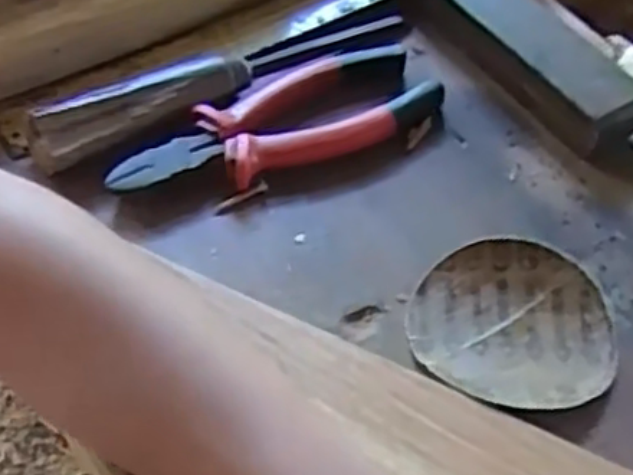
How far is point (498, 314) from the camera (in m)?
0.396
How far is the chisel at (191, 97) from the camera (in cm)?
48.0
